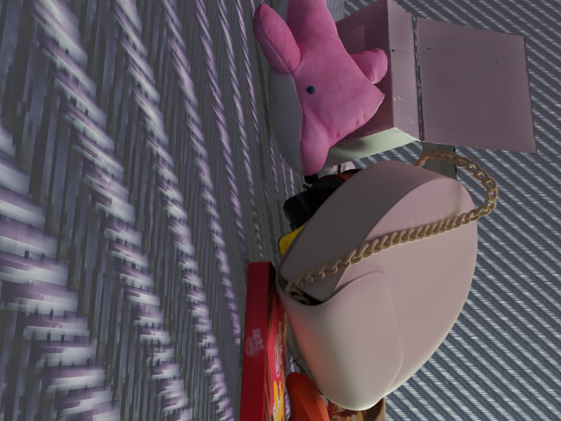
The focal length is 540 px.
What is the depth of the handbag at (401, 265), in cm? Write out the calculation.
Edge pixels: (480, 166), (306, 369)
Physical size ≈ 24.8 cm
Apparent size = √((480 - 306)² + (369 - 166)²) = 267 px
Depth = focal length · physical size / apparent size = 540 · 24.8 / 267 = 50.2 cm
